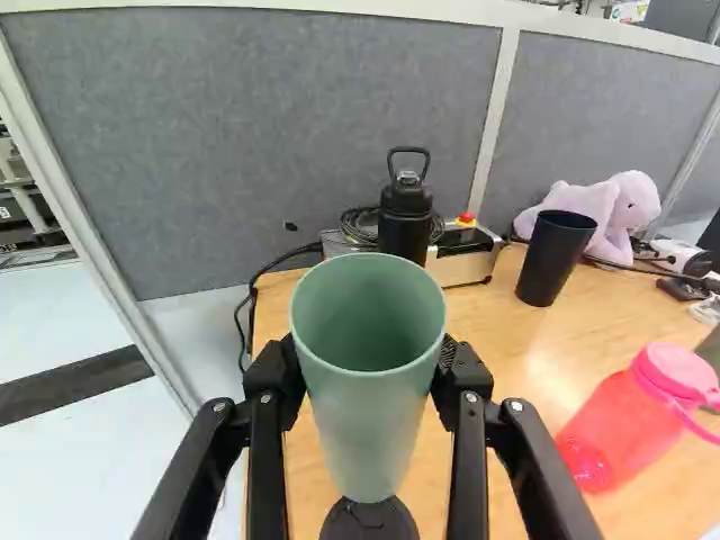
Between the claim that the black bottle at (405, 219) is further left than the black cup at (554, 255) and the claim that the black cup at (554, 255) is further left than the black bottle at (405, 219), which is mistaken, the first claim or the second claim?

The second claim.

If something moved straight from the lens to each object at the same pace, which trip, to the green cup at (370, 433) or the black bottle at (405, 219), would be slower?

The black bottle.

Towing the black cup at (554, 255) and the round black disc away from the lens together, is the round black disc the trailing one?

Yes.

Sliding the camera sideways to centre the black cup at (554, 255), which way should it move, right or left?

Right.

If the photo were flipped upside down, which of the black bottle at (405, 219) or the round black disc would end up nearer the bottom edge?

The black bottle.

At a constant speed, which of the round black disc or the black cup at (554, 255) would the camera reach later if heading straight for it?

The black cup.

